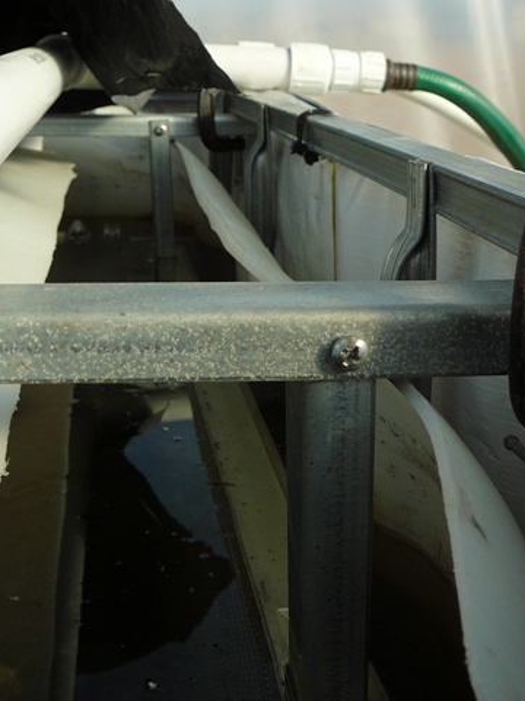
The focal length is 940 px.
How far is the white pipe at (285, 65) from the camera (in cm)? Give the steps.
Edge pixels: (216, 63), (386, 63)
Actual size: about 19.3 cm
Apparent size = 386 - 216 = 170 px
Distance = focal length * actual size / apparent size = 940 * 19.3 / 170 = 106.7 cm
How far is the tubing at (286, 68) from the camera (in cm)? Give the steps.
Edge pixels: (215, 62), (387, 62)
Actual size: about 19.5 cm
Apparent size = 387 - 215 = 172 px
Distance = focal length * actual size / apparent size = 940 * 19.5 / 172 = 106.6 cm
